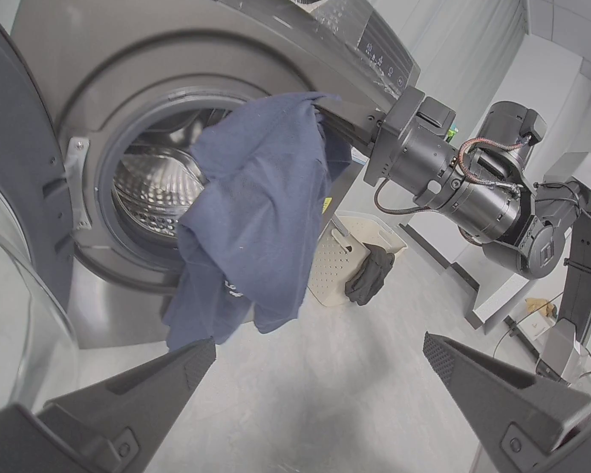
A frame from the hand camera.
What is the true 3D distance from the spot at (421, 244) to the spot at (436, 192) (cm)? Answer in JSON.
Answer:
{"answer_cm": 247.8}
Of the spot at (359, 321) and the spot at (421, 244), which lies nearer to the camera? Answer in JSON.
Answer:
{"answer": "spot at (359, 321)"}
Distance of the spot at (191, 90) from the lens (cm)? Answer in JSON.
Answer:
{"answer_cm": 21.5}
How far is the spot at (168, 82) to the spot at (363, 85) (cm)? Answer in JSON.
Answer:
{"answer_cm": 28.2}
What depth does the camera see the spot at (168, 82) at (cm)? Answer in JSON.
Answer:
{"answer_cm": 19.8}
Checking: how far is the spot at (363, 85) from my camera right now (cm)? Answer in JSON.
Answer:
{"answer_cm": 30.0}
